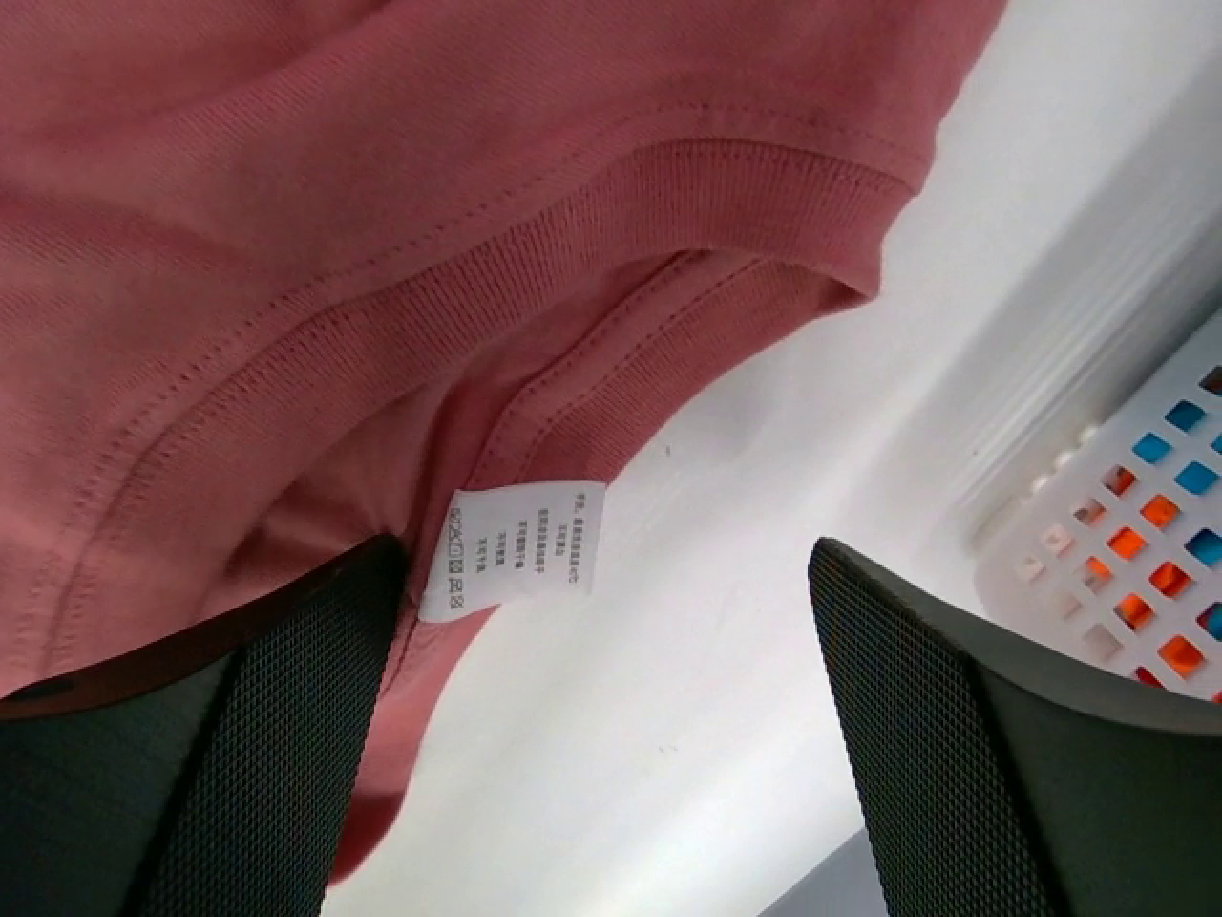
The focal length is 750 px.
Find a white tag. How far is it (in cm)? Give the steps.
Location: (516, 543)
Edge pixels: (434, 558), (597, 541)
Apparent size = √((597 - 434)² + (558 - 541)²) = 164 px
Physical size ≈ 3.1 cm
Depth = focal length · physical size / apparent size = 750 · 3.1 / 164 = 14.2 cm
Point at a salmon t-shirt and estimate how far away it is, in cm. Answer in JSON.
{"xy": [350, 262], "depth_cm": 10.5}
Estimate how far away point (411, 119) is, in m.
0.098
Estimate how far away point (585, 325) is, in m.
0.130
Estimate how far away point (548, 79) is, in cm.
10.2
